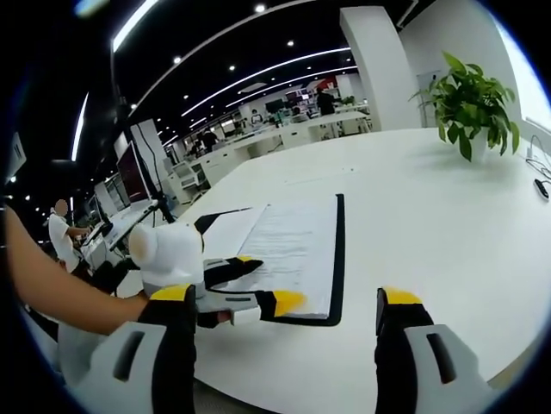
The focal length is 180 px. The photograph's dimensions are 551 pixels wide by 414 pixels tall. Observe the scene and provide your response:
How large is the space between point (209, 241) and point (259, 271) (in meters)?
0.21

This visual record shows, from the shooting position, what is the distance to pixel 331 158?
0.70 m

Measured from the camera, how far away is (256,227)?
0.41m

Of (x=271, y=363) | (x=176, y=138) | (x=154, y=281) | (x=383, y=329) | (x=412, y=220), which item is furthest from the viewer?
(x=176, y=138)

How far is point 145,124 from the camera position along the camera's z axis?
3.44 metres

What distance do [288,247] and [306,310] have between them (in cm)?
13.2

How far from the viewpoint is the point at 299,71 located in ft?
16.05

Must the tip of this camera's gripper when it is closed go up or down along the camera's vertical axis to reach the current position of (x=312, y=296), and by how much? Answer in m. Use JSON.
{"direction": "down", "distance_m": 0.046}

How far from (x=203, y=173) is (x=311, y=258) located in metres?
3.35

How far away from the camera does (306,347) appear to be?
165 millimetres

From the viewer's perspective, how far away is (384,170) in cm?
46.8

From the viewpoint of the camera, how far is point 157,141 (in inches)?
150.70

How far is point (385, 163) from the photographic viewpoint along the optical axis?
0.51 m

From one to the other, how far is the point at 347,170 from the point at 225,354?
564 mm

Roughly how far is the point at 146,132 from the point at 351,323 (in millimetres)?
5441

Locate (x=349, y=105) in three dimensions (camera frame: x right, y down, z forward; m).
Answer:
(1.945, -3.049, 4.354)

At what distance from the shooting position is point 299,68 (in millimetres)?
4840

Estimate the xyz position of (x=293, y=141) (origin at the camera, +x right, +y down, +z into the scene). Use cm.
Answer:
(14.3, -93.5, 232.3)

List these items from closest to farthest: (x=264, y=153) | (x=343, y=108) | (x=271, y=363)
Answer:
(x=271, y=363), (x=264, y=153), (x=343, y=108)

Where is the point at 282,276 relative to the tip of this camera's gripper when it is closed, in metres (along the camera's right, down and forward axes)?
(-0.004, 0.035, 0.134)

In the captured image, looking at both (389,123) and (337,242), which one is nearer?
(337,242)

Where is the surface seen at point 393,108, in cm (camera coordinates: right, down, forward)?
(159.7, -147.9, 193.9)

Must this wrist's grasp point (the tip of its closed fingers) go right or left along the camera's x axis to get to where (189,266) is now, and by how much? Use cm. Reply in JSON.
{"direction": "left", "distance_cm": 8.8}

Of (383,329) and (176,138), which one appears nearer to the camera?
(383,329)

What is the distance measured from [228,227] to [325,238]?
10.48 inches

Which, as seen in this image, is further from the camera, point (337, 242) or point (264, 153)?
point (264, 153)

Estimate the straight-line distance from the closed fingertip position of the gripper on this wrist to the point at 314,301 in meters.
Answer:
0.10
